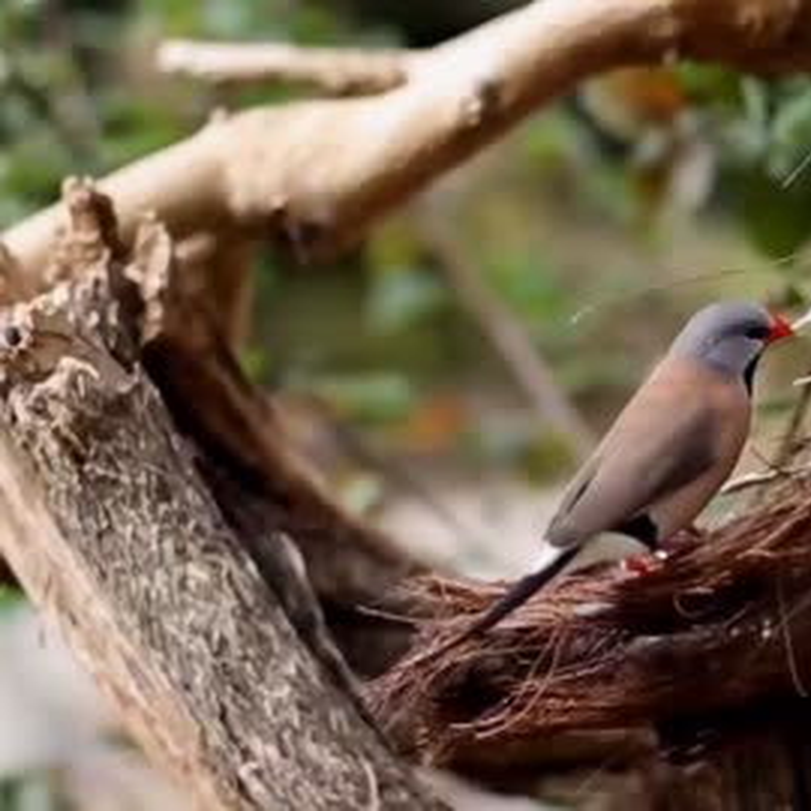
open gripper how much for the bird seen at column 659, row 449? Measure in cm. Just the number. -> 3.7
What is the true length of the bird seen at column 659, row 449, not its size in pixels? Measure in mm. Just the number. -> 140
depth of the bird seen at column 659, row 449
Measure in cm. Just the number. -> 124.4
